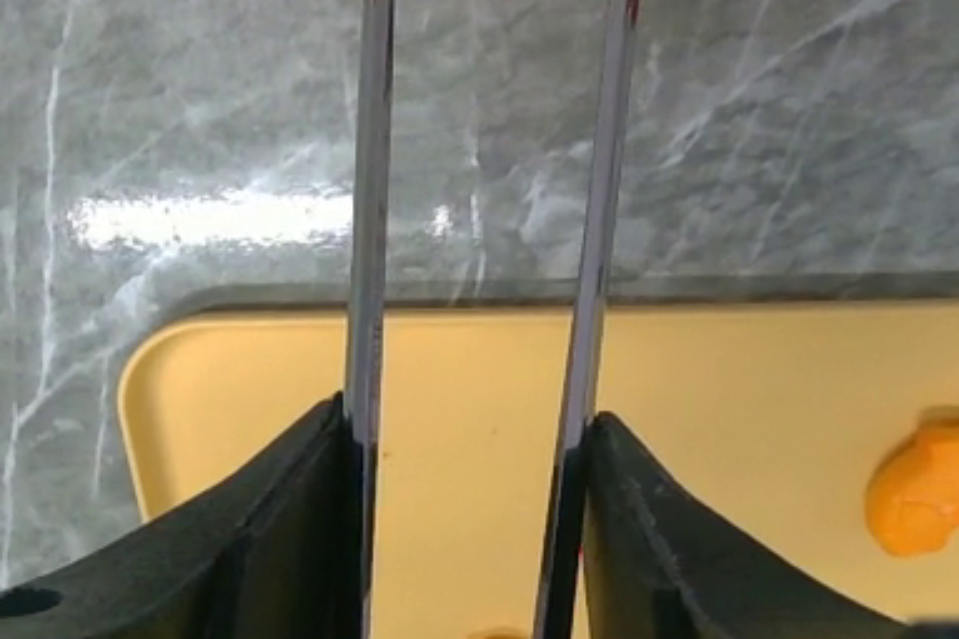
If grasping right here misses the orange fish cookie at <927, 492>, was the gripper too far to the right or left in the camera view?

left

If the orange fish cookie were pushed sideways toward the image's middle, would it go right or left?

left

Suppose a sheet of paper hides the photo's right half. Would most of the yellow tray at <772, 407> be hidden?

yes

